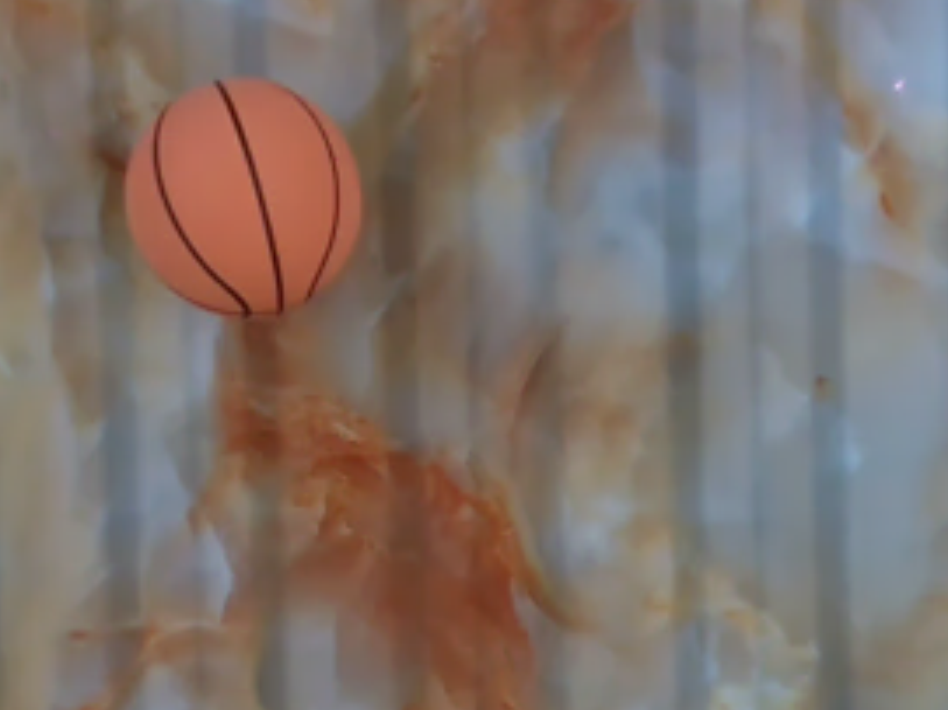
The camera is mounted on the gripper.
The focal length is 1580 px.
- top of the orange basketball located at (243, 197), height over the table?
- It reaches 0.056 metres.
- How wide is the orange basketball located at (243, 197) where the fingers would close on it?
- 0.058 metres
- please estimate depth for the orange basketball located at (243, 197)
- 0.388 metres.
